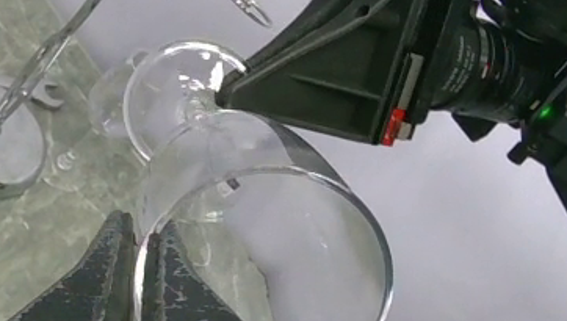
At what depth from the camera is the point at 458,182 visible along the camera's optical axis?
79.8 cm

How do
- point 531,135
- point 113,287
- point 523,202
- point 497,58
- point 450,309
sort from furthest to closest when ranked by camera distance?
point 450,309
point 523,202
point 531,135
point 497,58
point 113,287

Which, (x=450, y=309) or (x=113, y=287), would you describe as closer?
(x=113, y=287)

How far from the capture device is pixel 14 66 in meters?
0.786

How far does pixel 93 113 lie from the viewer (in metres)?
0.840

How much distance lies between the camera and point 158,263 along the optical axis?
4.34 inches

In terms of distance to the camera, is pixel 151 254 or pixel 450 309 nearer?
pixel 151 254

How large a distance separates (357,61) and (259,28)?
0.517 metres

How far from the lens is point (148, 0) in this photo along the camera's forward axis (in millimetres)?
894

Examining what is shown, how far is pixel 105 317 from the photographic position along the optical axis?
0.287 feet

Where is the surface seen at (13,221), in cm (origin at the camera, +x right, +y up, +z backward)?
(-27.4, -6.2, -65.5)

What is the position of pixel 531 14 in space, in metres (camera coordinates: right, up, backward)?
(0.130, 0.078, -0.383)

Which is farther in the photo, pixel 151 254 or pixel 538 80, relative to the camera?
pixel 538 80

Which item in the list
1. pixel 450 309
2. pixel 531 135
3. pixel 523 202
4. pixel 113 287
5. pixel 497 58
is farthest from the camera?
pixel 450 309

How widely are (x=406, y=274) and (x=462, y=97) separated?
19.64 inches

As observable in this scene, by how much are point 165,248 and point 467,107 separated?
0.309 m

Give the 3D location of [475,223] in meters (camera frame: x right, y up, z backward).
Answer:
(0.211, -0.070, -0.804)

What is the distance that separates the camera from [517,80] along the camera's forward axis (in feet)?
1.304

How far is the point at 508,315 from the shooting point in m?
0.819

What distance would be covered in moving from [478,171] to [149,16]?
458mm

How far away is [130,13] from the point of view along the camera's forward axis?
91.0 cm

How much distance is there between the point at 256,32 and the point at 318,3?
19.58 inches

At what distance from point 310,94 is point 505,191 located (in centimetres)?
49.8
